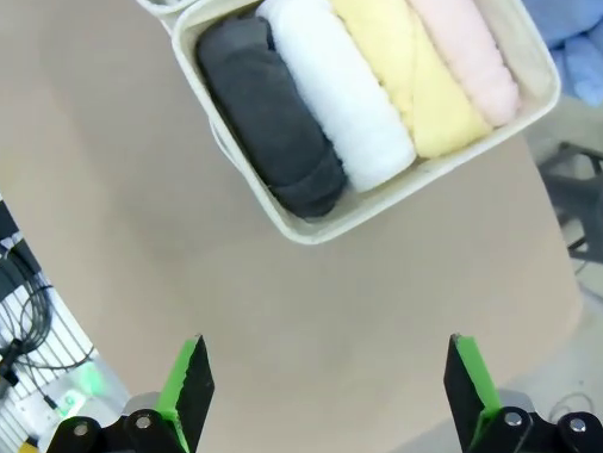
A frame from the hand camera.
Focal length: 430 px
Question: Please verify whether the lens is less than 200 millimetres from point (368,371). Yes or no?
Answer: No.

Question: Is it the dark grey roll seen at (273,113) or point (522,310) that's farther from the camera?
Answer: Point (522,310).

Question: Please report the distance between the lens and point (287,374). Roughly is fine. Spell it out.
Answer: Five hundred twenty millimetres.

